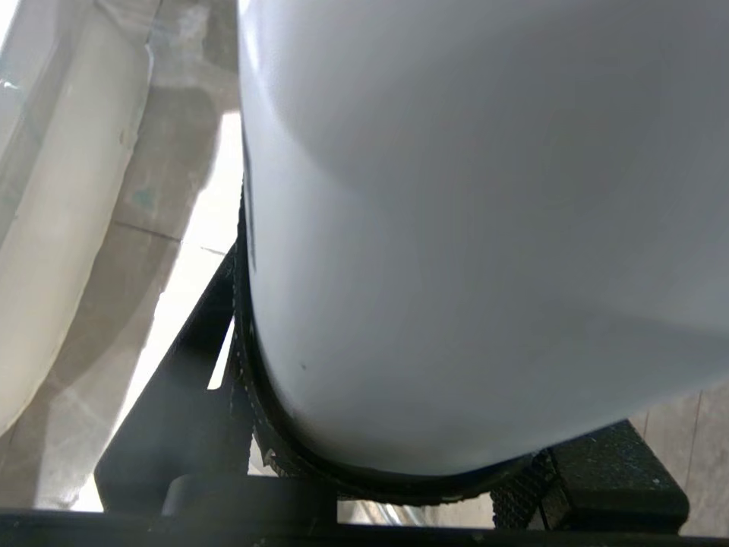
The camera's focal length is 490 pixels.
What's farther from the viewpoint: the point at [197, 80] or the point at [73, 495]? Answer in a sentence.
When the point at [197, 80] and the point at [73, 495] are compared by camera distance, the farther is the point at [197, 80].

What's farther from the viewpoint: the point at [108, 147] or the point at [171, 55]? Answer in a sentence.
When the point at [108, 147] and the point at [171, 55] are compared by camera distance, the farther is the point at [171, 55].

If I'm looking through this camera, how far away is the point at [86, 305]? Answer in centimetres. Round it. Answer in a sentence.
By my estimate, the point at [86, 305] is 55 cm from the camera.

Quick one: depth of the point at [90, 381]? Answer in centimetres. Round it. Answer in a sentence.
Relative to the camera, the point at [90, 381] sits at a depth of 54 cm.

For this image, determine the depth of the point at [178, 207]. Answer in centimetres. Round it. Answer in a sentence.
Looking through the camera, the point at [178, 207] is about 60 cm away.

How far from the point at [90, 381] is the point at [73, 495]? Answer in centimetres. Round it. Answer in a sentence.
As the crow flies, the point at [73, 495] to the point at [90, 381] is 13 cm.

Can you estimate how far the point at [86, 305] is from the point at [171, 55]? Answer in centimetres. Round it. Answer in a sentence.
The vector from the point at [171, 55] to the point at [86, 305] has a length of 34 cm.

